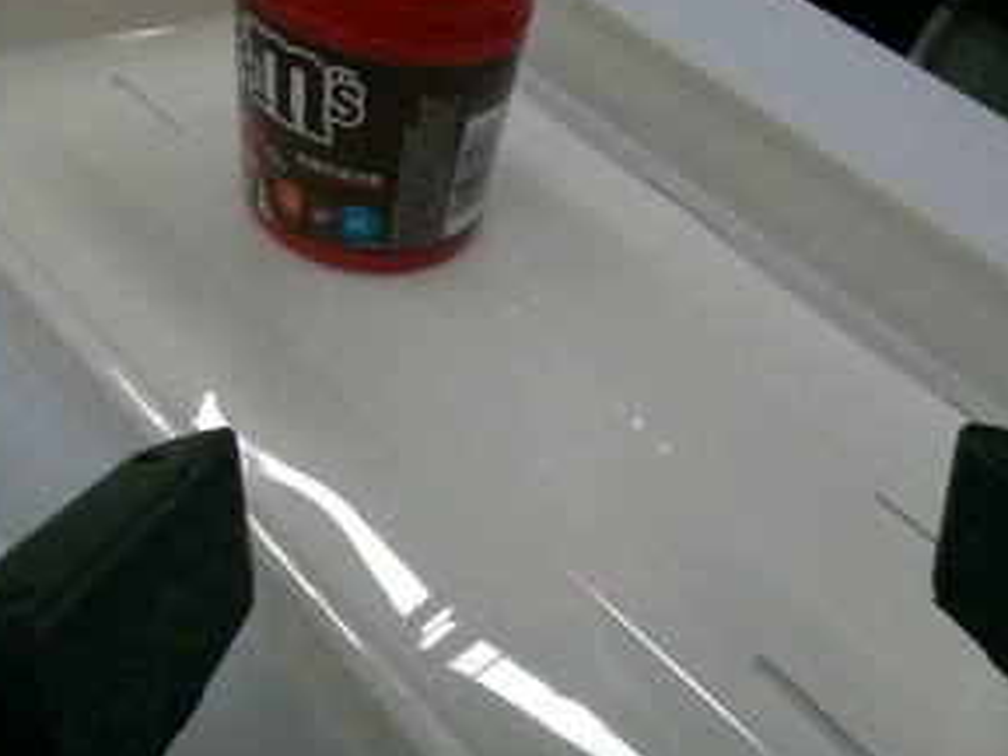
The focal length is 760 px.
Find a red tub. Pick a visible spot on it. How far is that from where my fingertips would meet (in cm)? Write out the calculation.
Where the fingertips would meet: at (583, 446), depth: about 11.2 cm
Red tub: at (379, 117), depth: about 16.1 cm
Ahead = object depth - fingertip depth = 16.1 - 11.2 = 4.9 cm
Right of the fingertips: about -3.9 cm
Down from the fingertips: about -6.7 cm
Straight-line distance = sqrt(ahead^2 + right^2 + down^2) = sqrt(4.9^2 + (-3.9)^2 + (-6.7)^2) = 9.2 cm
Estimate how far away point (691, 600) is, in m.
0.165
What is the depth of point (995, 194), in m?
0.334
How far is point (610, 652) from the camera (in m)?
0.153
